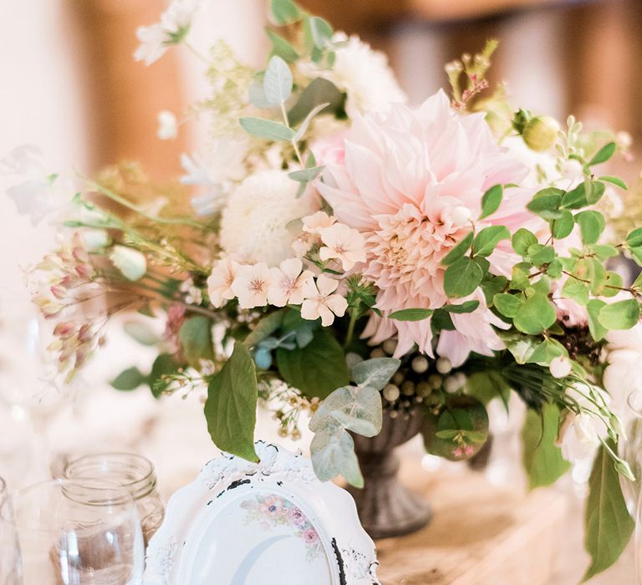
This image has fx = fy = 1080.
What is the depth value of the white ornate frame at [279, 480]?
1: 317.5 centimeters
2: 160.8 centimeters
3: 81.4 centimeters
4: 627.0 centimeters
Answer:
3
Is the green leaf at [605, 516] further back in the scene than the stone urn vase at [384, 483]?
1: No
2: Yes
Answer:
1
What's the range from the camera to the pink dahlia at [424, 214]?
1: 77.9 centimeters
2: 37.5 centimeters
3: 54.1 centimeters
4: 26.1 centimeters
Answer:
1
